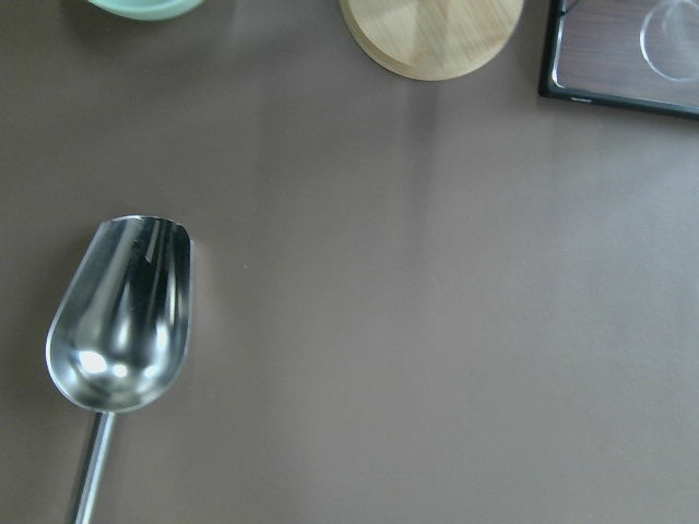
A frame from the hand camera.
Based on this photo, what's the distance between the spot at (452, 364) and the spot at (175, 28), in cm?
34.8 centimeters or so.
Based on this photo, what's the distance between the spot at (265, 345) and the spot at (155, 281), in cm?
9.9 centimeters or so.
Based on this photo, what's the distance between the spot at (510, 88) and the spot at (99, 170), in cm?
33.5 centimeters or so.
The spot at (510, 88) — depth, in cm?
Around 41.1 centimeters.
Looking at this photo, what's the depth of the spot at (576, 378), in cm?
It's 41.9 centimeters away.
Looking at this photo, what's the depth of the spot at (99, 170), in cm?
The spot at (99, 170) sits about 39.7 centimeters away.
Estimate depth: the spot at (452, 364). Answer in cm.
It's about 41.4 centimeters away.
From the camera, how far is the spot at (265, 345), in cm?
Looks like 40.6 centimeters.
